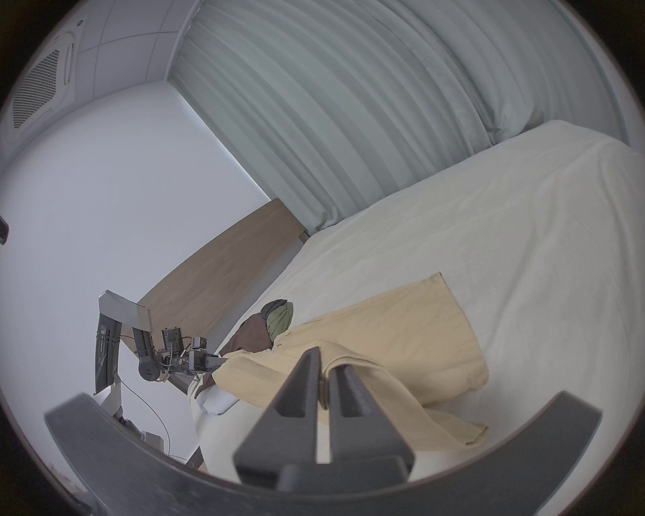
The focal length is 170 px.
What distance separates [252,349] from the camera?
1.661 ft

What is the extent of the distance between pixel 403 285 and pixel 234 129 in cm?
164.0

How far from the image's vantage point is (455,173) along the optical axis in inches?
25.87

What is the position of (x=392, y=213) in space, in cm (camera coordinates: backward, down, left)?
(-77.3, -21.6, -33.8)

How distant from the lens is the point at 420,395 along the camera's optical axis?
16.1cm

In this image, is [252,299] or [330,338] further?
[252,299]

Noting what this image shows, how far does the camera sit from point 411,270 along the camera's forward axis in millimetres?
390

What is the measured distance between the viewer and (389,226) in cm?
68.1

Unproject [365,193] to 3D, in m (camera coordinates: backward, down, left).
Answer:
(-1.133, -0.450, -0.304)

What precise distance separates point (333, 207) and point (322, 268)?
0.71 metres

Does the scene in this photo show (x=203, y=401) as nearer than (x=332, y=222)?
Yes

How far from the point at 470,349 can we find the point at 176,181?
1660mm

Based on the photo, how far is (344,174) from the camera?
3.691ft

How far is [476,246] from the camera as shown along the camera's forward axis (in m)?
0.29

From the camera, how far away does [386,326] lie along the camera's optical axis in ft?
0.98

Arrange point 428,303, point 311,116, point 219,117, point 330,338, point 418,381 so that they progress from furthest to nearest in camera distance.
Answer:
1. point 219,117
2. point 311,116
3. point 330,338
4. point 428,303
5. point 418,381

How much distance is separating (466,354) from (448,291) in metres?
0.13

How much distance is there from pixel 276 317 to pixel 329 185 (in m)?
1.00

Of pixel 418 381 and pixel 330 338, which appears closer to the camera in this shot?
pixel 418 381

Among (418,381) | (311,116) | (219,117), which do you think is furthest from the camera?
(219,117)

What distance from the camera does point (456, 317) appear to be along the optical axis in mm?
218

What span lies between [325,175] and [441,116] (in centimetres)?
83.7

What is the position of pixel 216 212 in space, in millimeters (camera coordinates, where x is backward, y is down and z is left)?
(-1156, -352, 780)
